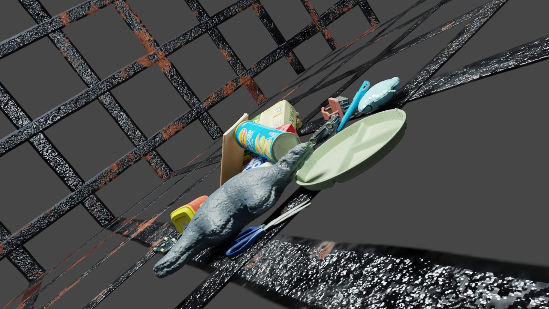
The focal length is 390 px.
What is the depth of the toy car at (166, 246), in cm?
92.6
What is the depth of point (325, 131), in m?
0.923
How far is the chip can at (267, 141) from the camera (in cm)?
87.9
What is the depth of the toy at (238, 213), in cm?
73.5
